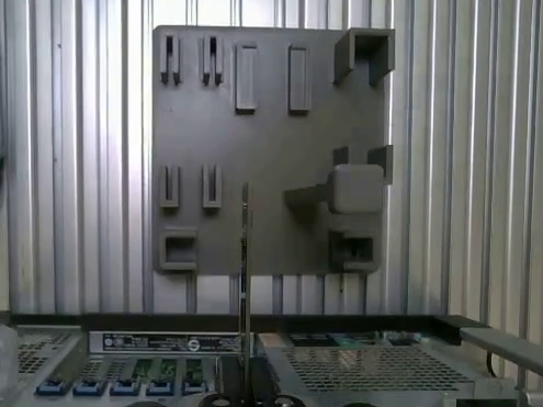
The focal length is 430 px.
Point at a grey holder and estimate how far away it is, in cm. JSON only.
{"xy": [270, 109], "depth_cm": 38.0}
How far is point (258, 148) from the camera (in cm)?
38.1
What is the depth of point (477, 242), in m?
0.404
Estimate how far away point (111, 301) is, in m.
0.387
